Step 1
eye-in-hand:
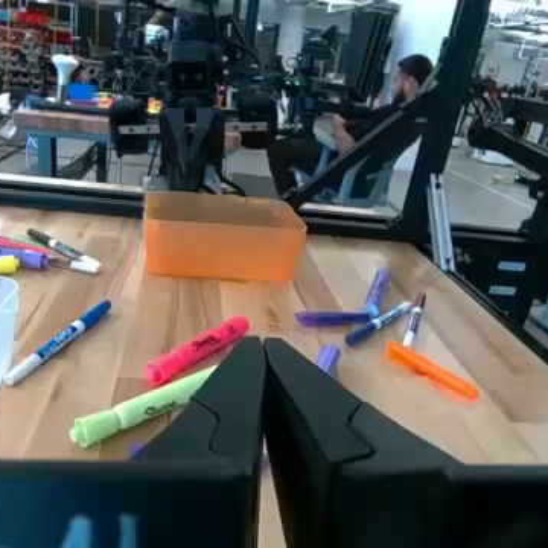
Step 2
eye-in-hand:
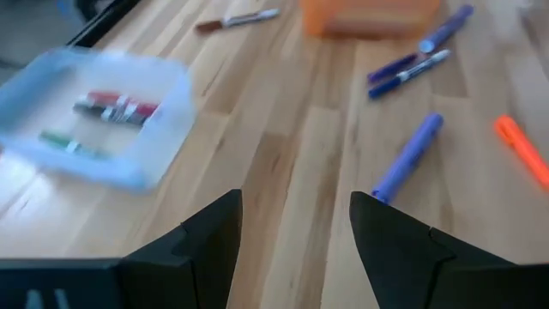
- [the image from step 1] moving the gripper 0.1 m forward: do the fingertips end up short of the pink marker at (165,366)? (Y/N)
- Y
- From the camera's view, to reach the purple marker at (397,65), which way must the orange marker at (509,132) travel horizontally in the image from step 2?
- Left
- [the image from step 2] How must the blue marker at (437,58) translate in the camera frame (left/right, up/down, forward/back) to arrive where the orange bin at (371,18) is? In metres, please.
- 0.077 m to the left; 0.064 m up; 0.025 m forward
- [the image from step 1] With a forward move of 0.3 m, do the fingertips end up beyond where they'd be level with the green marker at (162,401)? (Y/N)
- Y
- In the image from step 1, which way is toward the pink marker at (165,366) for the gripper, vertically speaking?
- Down
